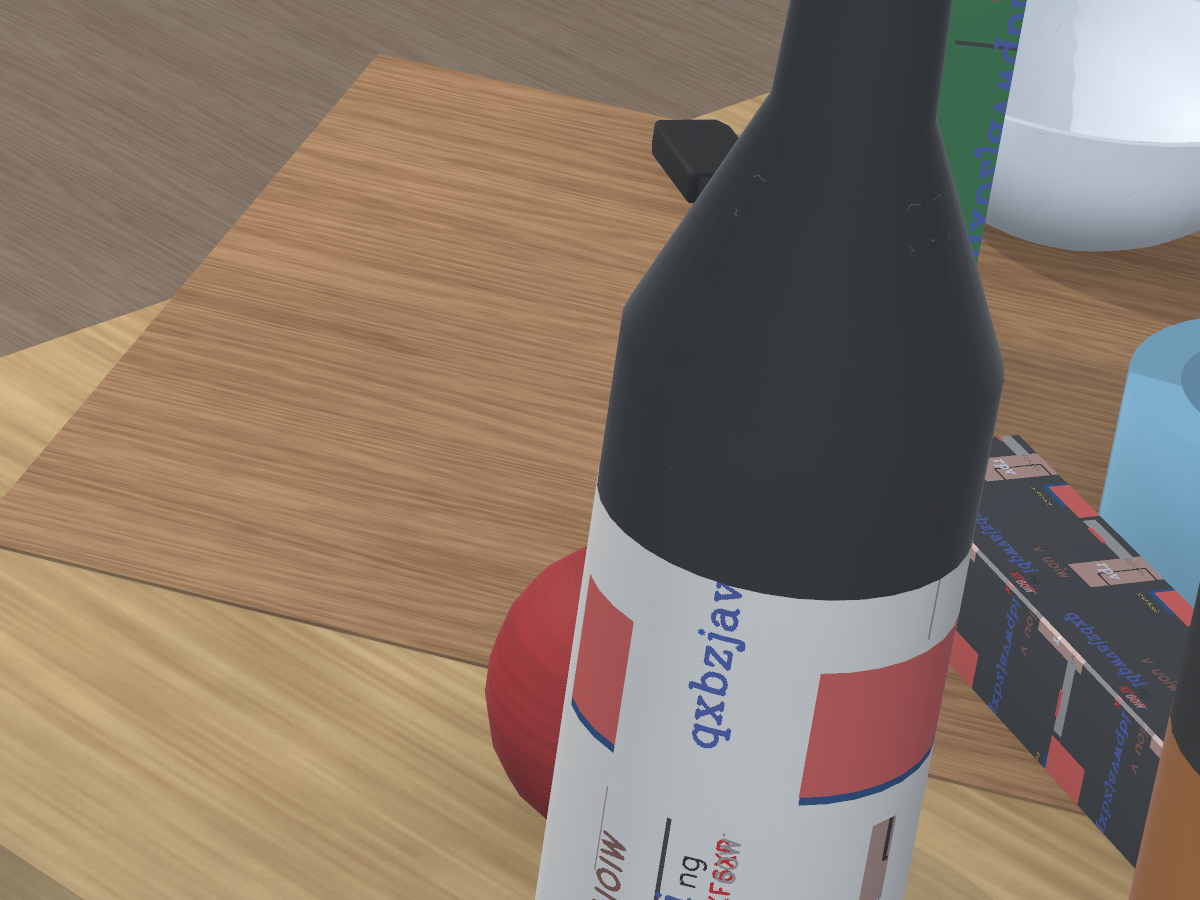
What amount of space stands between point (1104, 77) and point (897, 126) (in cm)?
62.4

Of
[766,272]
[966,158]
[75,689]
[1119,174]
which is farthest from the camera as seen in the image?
[1119,174]

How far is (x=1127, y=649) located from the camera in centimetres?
108.5

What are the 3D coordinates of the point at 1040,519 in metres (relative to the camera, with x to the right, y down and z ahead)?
(0.113, 0.018, 1.139)

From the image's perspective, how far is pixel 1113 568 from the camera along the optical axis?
3.677 ft

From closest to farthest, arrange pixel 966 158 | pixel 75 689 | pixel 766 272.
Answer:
1. pixel 766 272
2. pixel 75 689
3. pixel 966 158

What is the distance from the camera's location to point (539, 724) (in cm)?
100.9

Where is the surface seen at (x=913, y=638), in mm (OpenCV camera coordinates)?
(61, 37, 868)

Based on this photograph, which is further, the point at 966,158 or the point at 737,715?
the point at 966,158

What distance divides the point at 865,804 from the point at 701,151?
20.66 inches

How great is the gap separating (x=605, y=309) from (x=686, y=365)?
455mm

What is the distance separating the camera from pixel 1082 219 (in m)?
1.341

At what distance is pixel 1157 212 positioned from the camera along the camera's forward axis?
1.340 m

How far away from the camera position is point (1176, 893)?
2.704 ft

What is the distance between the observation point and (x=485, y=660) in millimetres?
1111

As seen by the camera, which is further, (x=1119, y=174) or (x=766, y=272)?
(x=1119, y=174)

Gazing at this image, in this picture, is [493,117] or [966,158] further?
[493,117]

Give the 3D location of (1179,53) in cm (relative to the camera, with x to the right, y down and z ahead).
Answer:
(18.8, -12.8, 143.6)

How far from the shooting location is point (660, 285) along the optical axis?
85.5cm

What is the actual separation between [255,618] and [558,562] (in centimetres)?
11.3

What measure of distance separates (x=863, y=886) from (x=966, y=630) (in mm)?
241

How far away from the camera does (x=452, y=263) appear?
51.63 inches

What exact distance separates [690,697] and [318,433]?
1.168 ft
